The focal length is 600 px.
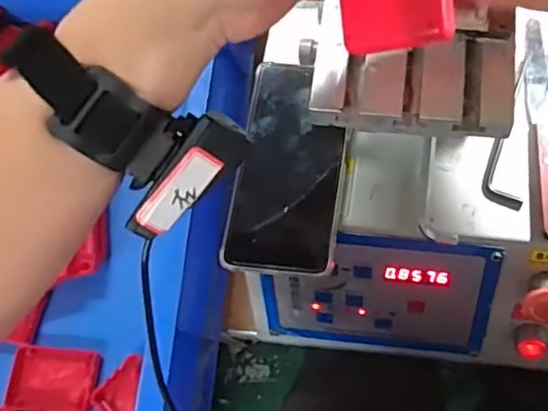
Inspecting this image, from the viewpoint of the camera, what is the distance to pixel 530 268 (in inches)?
16.36

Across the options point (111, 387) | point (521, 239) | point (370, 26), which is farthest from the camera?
point (111, 387)

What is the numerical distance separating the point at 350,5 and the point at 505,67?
0.108 meters

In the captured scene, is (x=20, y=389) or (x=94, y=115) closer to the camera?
(x=94, y=115)

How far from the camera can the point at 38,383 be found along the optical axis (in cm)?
61.3

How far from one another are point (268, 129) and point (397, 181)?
104mm

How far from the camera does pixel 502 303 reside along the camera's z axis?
447 mm

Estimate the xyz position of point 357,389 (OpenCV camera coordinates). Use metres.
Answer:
(0.083, 0.179, 0.575)

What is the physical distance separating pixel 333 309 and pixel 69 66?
301 millimetres

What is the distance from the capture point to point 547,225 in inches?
15.23

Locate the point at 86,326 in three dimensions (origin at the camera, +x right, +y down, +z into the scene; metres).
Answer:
(-0.180, 0.120, 0.638)

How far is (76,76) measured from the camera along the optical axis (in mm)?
266

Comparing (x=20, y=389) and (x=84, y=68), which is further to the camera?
(x=20, y=389)

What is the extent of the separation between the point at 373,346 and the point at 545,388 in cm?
23.0

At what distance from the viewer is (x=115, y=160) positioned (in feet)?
0.926

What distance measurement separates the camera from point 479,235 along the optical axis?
16.04 inches

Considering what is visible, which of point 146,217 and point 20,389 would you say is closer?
point 146,217

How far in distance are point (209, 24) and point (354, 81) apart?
0.117m

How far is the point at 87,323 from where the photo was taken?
637 mm

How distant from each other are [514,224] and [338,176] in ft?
0.432

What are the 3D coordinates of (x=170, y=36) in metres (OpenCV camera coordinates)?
(-0.042, -0.073, 0.271)

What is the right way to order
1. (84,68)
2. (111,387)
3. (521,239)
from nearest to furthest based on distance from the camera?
(84,68), (521,239), (111,387)

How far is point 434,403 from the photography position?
0.591 meters
